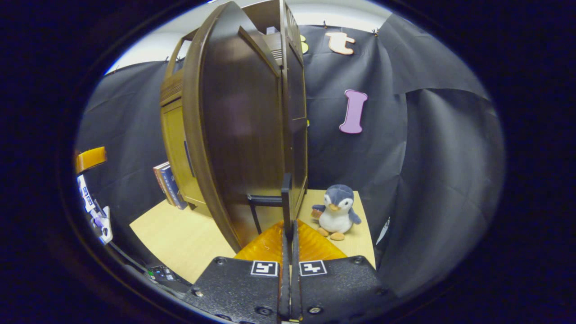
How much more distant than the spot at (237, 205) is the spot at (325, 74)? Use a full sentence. Seen from the camera, the spot at (325, 74) lies further off than the spot at (237, 205) by about 55.7 cm.
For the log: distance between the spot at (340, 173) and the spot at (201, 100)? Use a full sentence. The spot at (201, 100) lies at a distance from the spot at (340, 173) of about 95.5 cm.
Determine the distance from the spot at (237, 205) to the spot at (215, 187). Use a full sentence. In the real scene, the spot at (237, 205) and the spot at (215, 187) are separated by 4.0 cm, point to point.
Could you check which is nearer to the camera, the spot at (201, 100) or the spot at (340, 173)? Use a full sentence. Between the spot at (201, 100) and the spot at (340, 173), the one closer to the camera is the spot at (201, 100).
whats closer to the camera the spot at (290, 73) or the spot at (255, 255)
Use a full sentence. Between the spot at (290, 73) and the spot at (255, 255), the one that comes first in depth is the spot at (255, 255).
